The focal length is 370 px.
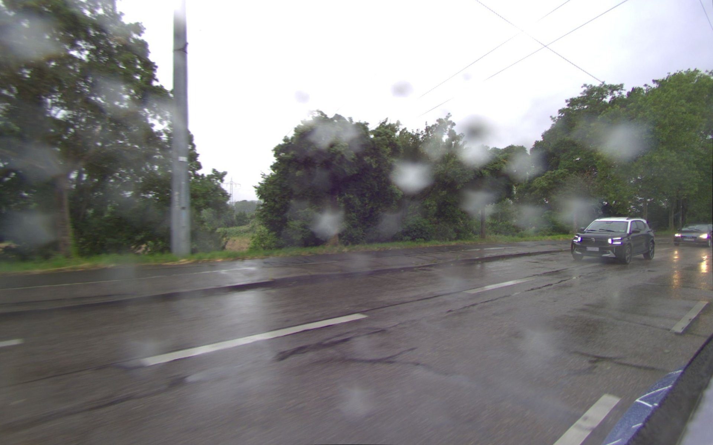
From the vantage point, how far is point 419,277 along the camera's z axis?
9.41 meters

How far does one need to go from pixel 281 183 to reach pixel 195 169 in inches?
193

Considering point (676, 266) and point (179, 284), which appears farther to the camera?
point (676, 266)

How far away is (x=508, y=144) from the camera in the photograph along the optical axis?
1960 centimetres

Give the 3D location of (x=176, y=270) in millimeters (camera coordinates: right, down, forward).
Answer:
(-4209, 1218, 8861)

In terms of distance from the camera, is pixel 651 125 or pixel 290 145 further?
pixel 651 125

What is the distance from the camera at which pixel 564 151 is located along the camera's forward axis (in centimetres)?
4441

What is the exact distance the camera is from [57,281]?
736 cm

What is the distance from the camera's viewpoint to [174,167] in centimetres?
1032

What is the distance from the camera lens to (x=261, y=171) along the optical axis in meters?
19.1

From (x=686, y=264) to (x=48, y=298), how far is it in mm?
17794

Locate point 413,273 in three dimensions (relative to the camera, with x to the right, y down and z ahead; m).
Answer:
(1.68, 1.45, 10.01)

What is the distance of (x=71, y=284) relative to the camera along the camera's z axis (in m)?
7.19

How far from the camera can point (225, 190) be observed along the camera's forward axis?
556 inches

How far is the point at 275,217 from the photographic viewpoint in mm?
18963

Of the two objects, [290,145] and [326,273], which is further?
[290,145]

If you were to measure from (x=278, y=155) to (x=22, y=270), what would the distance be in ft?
25.0

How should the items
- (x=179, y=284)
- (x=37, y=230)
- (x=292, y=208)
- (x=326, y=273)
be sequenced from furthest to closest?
(x=292, y=208) > (x=37, y=230) > (x=326, y=273) > (x=179, y=284)

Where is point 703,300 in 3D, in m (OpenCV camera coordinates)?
(6.59, 1.48, 6.90)

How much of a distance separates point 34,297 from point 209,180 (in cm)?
886

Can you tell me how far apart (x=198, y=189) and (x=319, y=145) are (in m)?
4.56

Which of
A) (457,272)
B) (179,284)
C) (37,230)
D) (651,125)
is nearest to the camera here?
(179,284)

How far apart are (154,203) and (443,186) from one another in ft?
45.0
